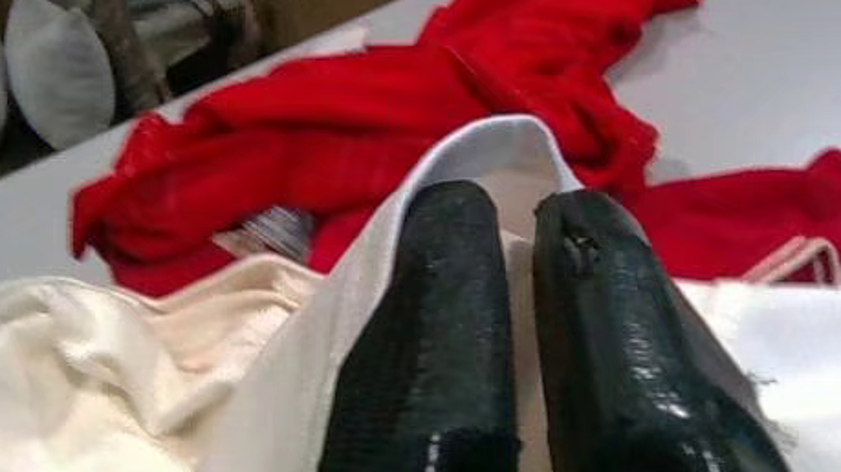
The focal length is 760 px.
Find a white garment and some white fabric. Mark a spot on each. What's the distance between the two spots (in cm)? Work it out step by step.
White garment: pixel (33, 429), depth ≈ 18.8 cm
White fabric: pixel (57, 61), depth ≈ 118.2 cm
Gap across the image ≈ 56.8 cm
Depth gap = 118.2 - 18.8 = 99.4 cm
Distance = √(gap across the image² + depth gap²) = √(56.8² + 99.4²) = 114.5 cm
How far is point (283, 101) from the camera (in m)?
0.284
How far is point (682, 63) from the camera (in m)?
0.470
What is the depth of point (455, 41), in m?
0.518
